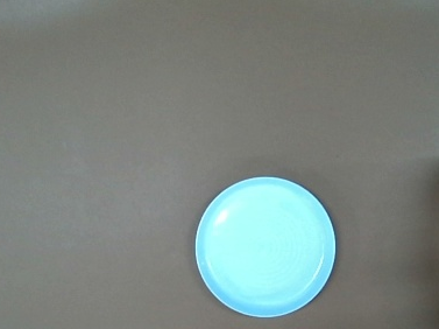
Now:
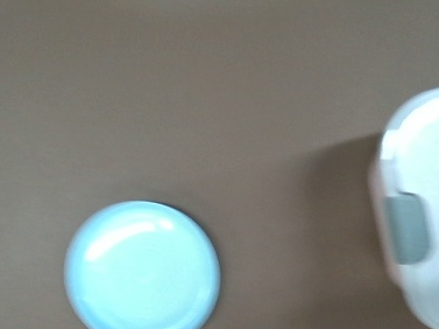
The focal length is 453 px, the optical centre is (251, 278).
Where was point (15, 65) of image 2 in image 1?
[182, 35]
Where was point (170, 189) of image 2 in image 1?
[303, 171]
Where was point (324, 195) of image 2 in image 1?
out of view
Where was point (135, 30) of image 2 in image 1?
[298, 19]
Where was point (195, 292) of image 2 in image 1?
[309, 270]
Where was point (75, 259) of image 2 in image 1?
[204, 222]
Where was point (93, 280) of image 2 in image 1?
[217, 244]
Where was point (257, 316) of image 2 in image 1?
[362, 303]
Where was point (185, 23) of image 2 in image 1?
[346, 20]
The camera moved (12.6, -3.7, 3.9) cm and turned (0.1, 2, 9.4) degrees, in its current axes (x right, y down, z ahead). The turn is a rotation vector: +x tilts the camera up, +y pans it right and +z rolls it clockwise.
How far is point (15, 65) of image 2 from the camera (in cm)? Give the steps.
Same point in image 1: (182, 35)
Lens distortion: small
Corrected for the turn = (182, 35) rotated by (-0.1, -2, -9.4) degrees = (127, 50)
Shift in x = 127 − 15 = 112 px
Pixels from centre = 127 − 251 = -124 px
Depth = (focal length × move right − pixels from centre × move ahead) ÷ shift = (453 × 12.6 − (-124) × 3.9) ÷ 112 = (5707.8 − (-483.6)) ÷ 112 = 6191.4 ÷ 112 = 55.3 cm
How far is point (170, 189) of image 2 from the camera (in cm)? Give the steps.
Same point in image 1: (303, 171)
Lens distortion: small
Corrected for the turn = (303, 171) rotated by (-0.1, -2, -9.4) degrees = (269, 166)
Shift in x = 269 − 170 = 99 px
Pixels from centre = 269 − 251 = 18 px
Depth = (focal length × move right − pixels from centre × move ahead) ÷ shift = (453 × 12.6 − 18 × 3.9) ÷ 99 = (5707.8 − 70.2) ÷ 99 = 5637.6 ÷ 99 = 56.9 cm
